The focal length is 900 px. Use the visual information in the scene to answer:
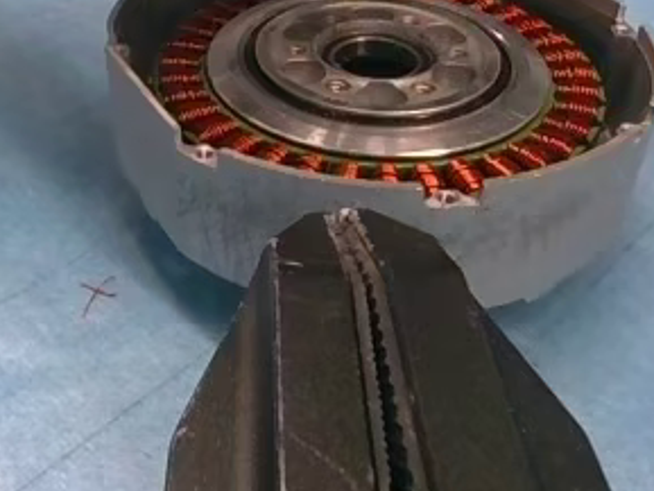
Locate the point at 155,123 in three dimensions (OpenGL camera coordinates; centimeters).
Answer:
(-2.4, 1.7, -12.4)

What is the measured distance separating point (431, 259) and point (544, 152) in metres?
0.045

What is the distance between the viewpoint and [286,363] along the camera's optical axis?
0.235ft

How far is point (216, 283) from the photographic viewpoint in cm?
15.7

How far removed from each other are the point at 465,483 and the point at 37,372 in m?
0.094

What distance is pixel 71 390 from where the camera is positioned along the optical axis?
13.8cm

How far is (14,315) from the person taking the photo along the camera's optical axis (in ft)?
0.486

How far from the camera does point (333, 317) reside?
78mm

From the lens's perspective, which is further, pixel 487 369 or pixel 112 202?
pixel 112 202

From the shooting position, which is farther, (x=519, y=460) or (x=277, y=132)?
(x=277, y=132)

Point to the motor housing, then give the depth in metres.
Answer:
[374,64], 0.146 metres

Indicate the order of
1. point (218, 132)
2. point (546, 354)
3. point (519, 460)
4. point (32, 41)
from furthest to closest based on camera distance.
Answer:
point (32, 41) > point (546, 354) > point (218, 132) > point (519, 460)

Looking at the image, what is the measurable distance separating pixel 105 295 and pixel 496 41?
0.078 metres

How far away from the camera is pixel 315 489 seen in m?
0.064

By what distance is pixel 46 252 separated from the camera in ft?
0.521

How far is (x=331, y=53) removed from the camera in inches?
5.56

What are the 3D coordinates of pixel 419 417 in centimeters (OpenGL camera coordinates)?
(0.7, -1.3, -6.9)
